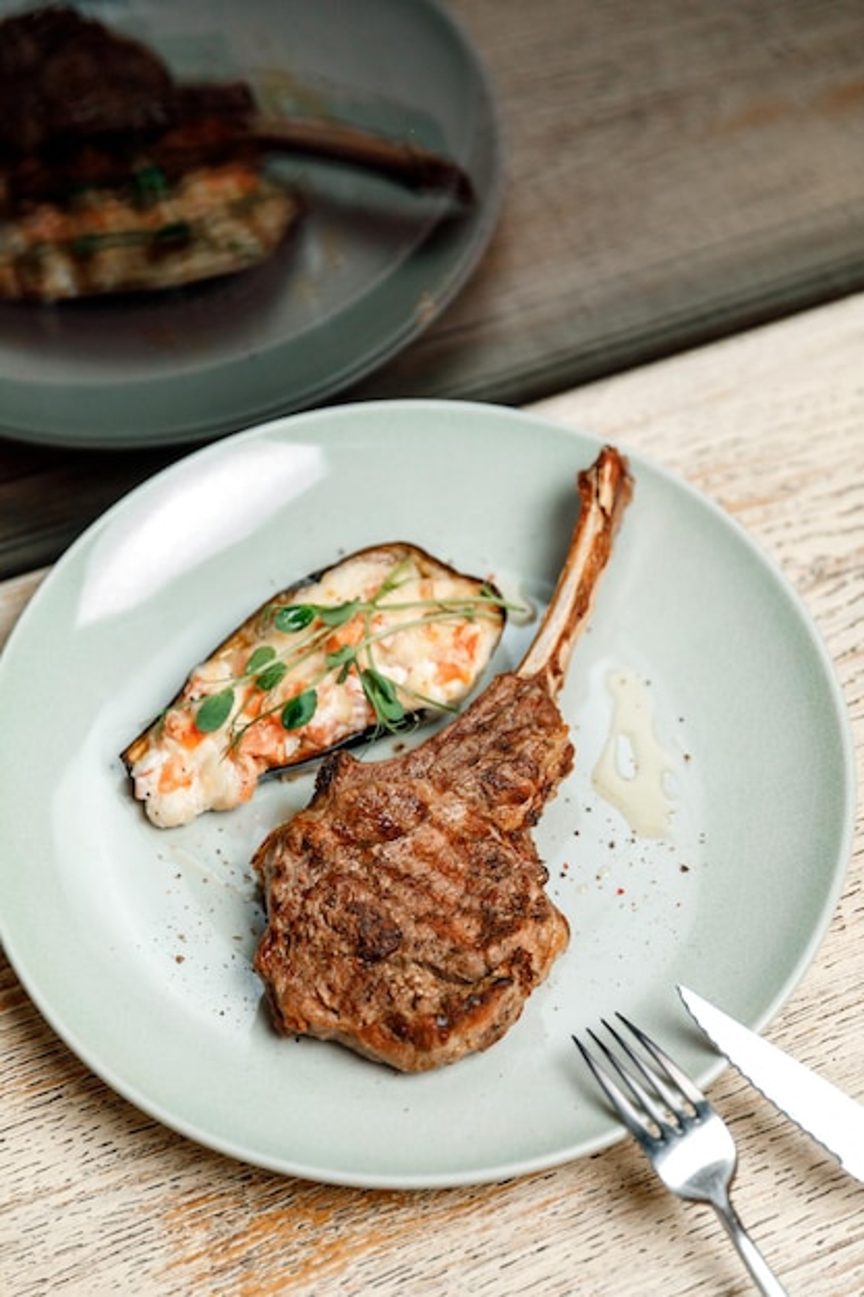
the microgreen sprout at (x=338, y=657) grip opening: 4.8cm
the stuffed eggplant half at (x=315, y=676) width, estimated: 5.5cm
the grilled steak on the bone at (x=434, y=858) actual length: 19.5cm
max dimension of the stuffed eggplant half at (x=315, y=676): 13.7cm
